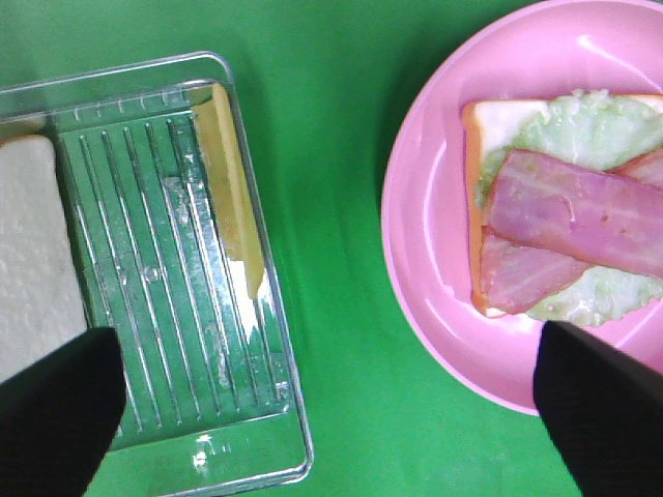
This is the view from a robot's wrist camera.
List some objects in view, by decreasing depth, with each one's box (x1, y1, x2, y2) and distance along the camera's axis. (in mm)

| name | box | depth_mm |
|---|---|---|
| clear plastic tray | [0, 53, 313, 496] | 285 |
| pink plate | [382, 0, 663, 414] | 257 |
| ham slice | [481, 230, 592, 314] | 254 |
| yellow cheese slice | [193, 84, 265, 298] | 253 |
| ham slice | [610, 148, 663, 187] | 251 |
| ham slice | [486, 149, 663, 277] | 250 |
| white bread slice | [462, 94, 663, 317] | 249 |
| white bread slice | [0, 136, 86, 382] | 231 |

